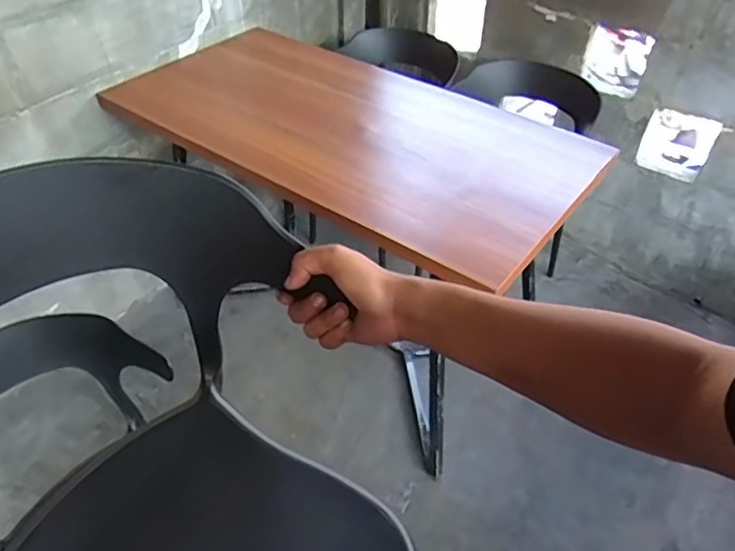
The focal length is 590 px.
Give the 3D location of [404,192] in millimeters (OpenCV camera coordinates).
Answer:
(78, -175, 1232)

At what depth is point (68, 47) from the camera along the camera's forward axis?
4.860 feet

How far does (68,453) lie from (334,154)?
1.188m

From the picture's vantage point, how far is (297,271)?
1.634 feet

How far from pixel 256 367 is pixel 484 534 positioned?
2.582ft

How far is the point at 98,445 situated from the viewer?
1765 millimetres

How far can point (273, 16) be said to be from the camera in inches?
79.76

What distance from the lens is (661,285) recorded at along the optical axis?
223.1cm

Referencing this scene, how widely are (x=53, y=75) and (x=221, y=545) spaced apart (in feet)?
4.476

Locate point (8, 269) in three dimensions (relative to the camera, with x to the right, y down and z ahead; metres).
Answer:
(-0.293, -0.005, 0.476)

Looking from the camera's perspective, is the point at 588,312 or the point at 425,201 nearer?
the point at 588,312

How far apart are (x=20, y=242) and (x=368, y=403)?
4.429ft

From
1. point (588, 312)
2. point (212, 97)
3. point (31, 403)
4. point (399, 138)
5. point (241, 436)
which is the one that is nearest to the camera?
point (588, 312)

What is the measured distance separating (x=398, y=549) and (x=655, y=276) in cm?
197.9

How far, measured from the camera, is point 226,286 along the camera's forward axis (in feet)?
1.816

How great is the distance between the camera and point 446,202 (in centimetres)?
122.9

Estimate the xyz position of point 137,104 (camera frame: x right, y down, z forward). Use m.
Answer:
(-0.627, -0.467, 1.590)

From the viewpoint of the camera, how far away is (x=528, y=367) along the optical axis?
0.448 metres

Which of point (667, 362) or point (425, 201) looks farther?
point (425, 201)

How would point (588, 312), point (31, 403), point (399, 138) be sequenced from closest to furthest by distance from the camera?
1. point (588, 312)
2. point (399, 138)
3. point (31, 403)

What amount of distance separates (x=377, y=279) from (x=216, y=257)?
158 mm

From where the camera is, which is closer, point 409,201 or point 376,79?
point 409,201

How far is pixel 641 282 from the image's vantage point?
226.8 cm
